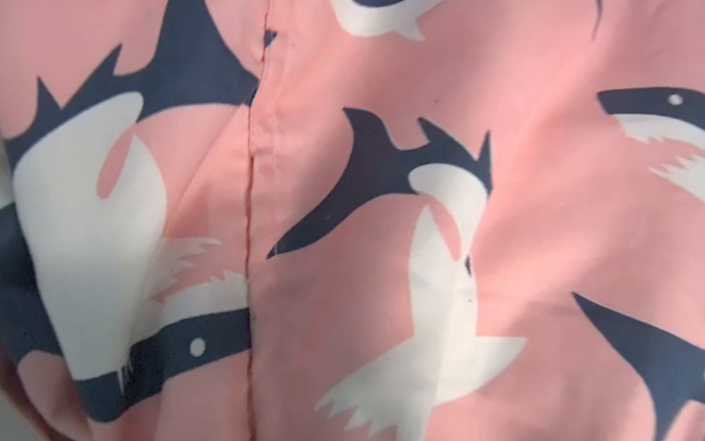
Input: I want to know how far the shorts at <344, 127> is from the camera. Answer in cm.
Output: Approx. 15.8 cm.
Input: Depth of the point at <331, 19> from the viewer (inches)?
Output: Approx. 6.5 in.
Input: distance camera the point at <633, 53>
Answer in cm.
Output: Approx. 18.3 cm.
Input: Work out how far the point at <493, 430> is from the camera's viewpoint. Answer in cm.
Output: Approx. 15.4 cm.
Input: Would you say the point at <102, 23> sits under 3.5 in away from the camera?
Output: No.
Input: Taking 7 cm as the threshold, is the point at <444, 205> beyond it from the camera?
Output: Yes.
